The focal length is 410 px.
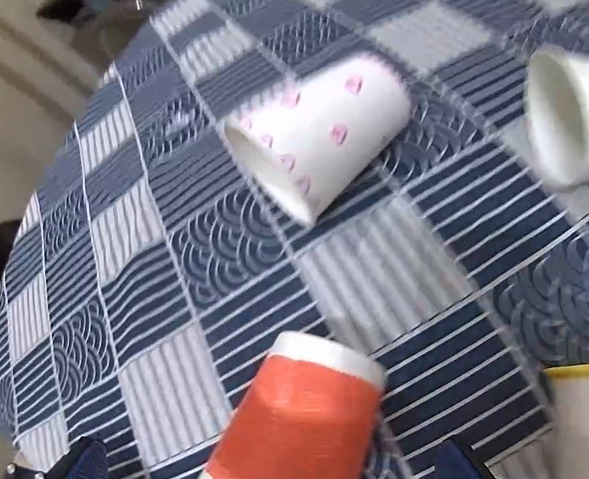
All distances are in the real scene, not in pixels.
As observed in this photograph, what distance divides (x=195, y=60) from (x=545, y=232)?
0.35 metres

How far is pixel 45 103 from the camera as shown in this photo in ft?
3.22

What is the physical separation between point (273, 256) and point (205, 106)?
0.17 metres

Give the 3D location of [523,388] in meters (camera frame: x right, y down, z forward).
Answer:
(0.110, 0.064, 0.162)

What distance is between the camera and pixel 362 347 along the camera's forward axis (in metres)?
0.20

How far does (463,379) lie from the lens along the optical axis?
17.5 cm

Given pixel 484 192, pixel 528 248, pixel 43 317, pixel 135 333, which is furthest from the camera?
pixel 43 317

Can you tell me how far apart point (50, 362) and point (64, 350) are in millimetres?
21

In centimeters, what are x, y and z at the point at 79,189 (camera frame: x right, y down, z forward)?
(-21.8, -6.0, 38.0)

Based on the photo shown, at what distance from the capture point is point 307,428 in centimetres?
13.8

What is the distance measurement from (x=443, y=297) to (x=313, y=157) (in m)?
0.10

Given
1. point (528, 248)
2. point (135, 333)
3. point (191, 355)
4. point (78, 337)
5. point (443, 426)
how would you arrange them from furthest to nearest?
point (78, 337)
point (135, 333)
point (191, 355)
point (528, 248)
point (443, 426)

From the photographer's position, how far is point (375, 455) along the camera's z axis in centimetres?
17.4

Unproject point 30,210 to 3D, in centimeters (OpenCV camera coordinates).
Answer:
(-30.5, -4.8, 40.9)

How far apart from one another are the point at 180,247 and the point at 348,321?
0.14 meters

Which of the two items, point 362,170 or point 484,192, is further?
point 362,170

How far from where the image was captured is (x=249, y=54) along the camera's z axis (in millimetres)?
357

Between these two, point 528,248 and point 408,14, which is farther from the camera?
point 408,14

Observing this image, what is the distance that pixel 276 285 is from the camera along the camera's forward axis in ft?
0.78

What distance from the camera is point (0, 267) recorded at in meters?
0.45

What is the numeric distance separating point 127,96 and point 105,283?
0.24 meters

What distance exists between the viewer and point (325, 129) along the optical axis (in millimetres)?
201

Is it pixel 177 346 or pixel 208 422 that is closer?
pixel 208 422
